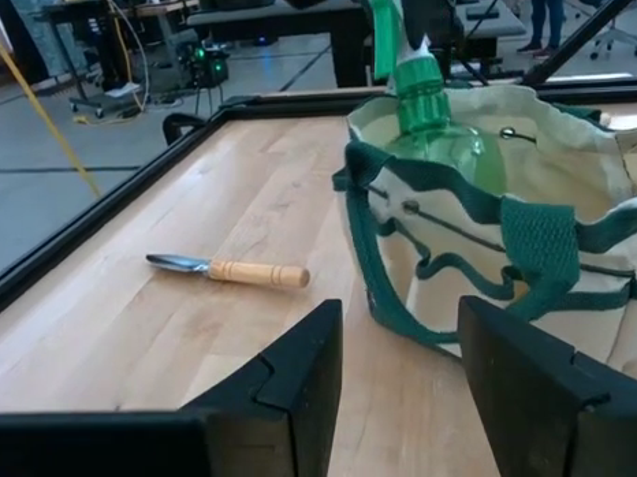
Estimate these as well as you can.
toward the green spray bottle, the camera-relative depth direction for the bag at pixel (578, 249): farther
Which way the bag at pixel (578, 249) moves to reach the green spray bottle, left or right in the image: left.
Sliding the green spray bottle over to the bag at pixel (578, 249) would move it in the image in this vertical direction: down.
